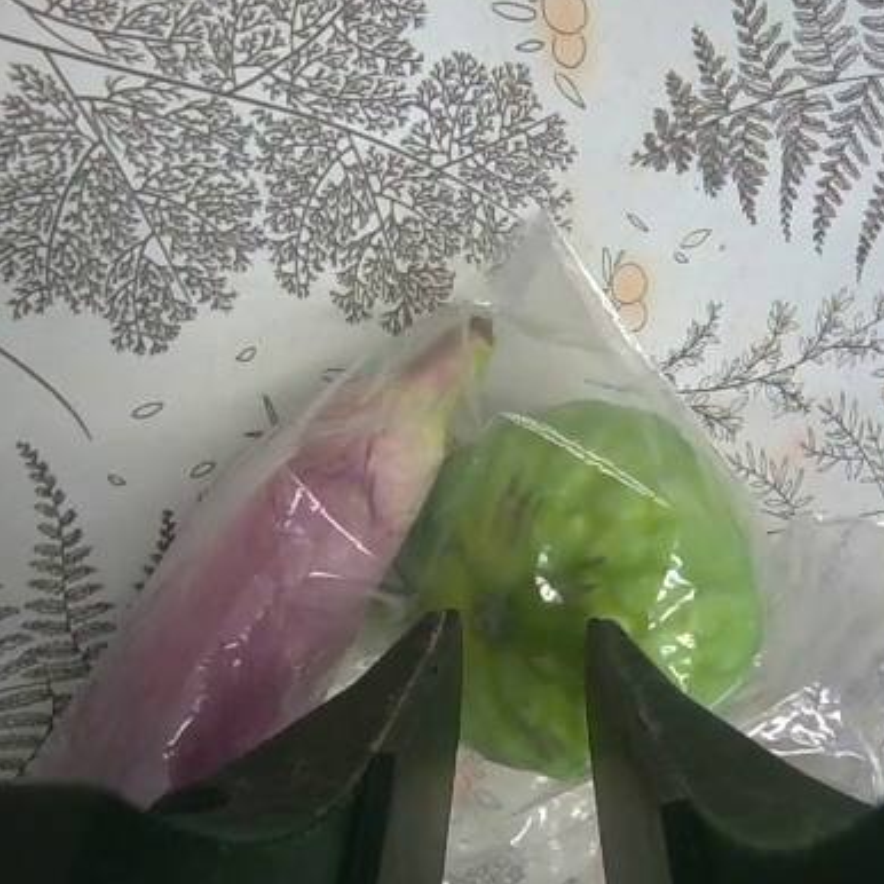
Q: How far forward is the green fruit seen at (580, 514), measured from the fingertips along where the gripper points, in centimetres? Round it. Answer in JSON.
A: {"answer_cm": 2}
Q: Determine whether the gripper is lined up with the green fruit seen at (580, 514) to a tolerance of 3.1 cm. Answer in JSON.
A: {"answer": true}
